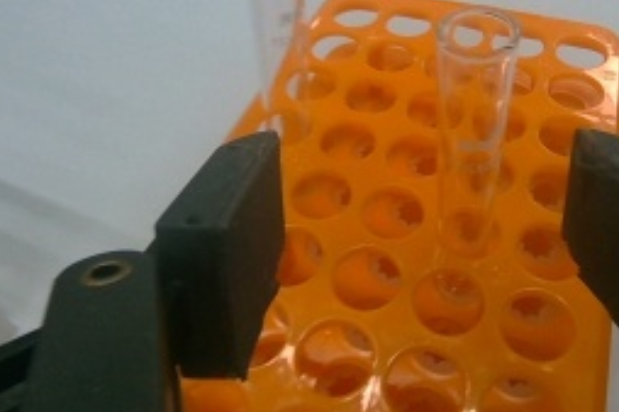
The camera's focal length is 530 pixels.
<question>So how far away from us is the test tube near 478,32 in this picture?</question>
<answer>10 cm</answer>
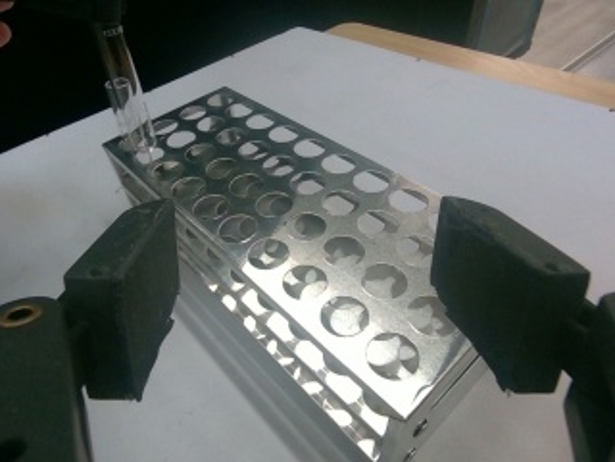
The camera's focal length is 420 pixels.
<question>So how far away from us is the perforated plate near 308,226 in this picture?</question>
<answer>20 cm</answer>
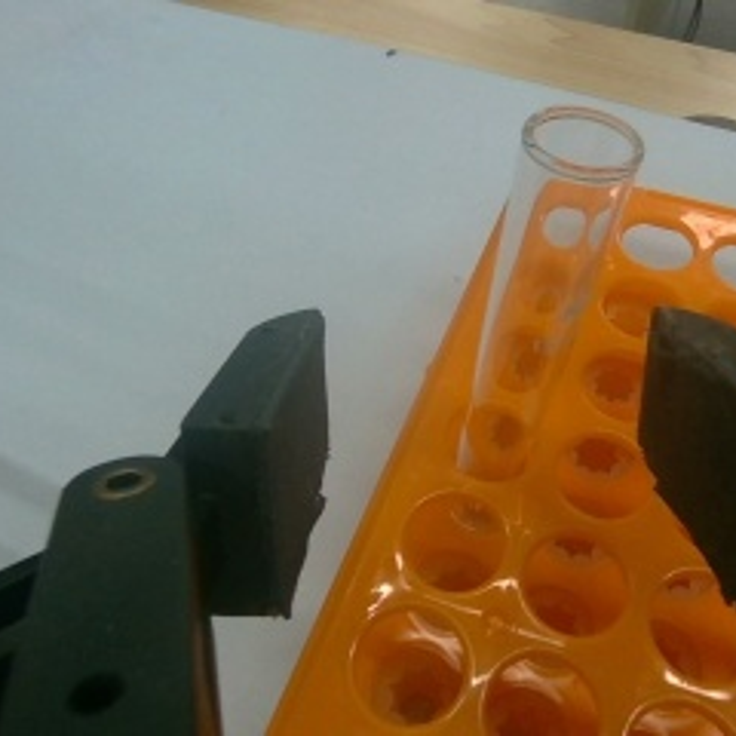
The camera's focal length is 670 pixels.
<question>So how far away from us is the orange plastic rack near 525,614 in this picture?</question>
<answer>11 cm</answer>
